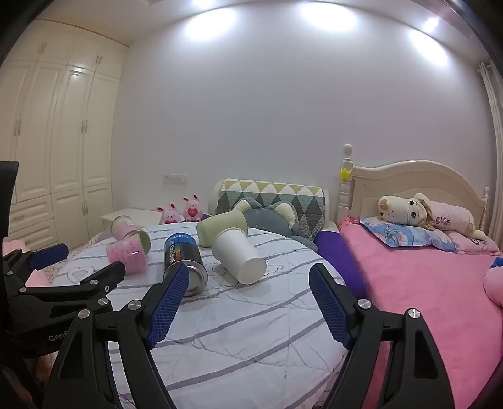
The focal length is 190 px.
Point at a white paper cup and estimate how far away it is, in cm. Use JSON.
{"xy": [231, 247], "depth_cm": 31.0}
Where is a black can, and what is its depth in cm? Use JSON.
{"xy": [180, 247], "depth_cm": 28.1}
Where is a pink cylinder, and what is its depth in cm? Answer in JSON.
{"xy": [128, 252], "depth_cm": 27.2}
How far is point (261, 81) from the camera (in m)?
1.14
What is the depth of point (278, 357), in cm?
15.8
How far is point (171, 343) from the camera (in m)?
0.17
